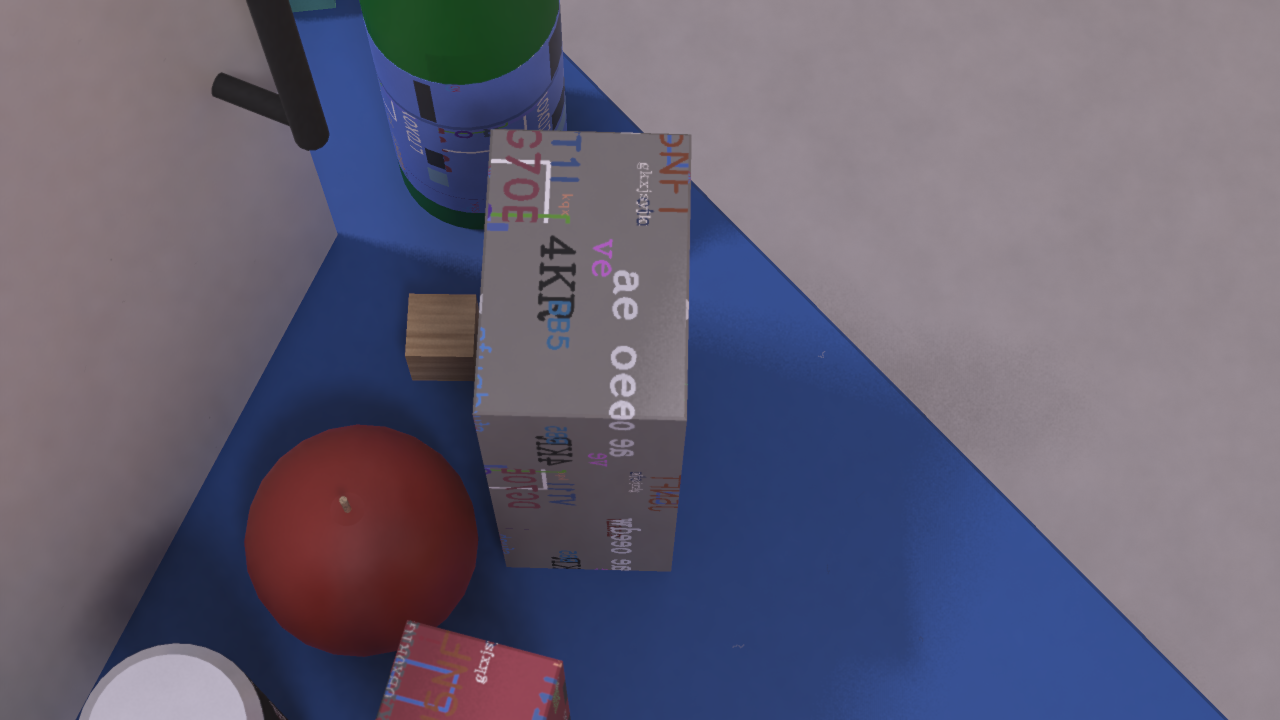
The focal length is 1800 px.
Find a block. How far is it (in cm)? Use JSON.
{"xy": [442, 337], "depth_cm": 66.6}
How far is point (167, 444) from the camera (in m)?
0.62
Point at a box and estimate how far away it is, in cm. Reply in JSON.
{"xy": [585, 345], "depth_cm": 51.3}
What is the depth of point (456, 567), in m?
0.61
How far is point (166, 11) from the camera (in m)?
0.50
